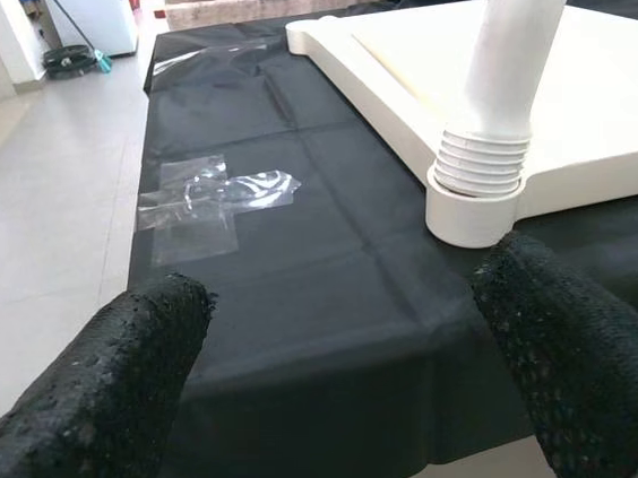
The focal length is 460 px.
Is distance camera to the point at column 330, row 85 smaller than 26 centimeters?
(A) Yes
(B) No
B
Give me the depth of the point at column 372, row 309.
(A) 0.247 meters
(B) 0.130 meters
A
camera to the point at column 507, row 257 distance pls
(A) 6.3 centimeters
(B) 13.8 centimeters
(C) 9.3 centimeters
C
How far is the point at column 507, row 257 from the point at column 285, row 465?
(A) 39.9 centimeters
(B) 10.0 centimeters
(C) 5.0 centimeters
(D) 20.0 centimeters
D
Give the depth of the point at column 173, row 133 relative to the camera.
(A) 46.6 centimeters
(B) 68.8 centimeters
A
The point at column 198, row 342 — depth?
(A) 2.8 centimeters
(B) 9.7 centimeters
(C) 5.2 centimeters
B
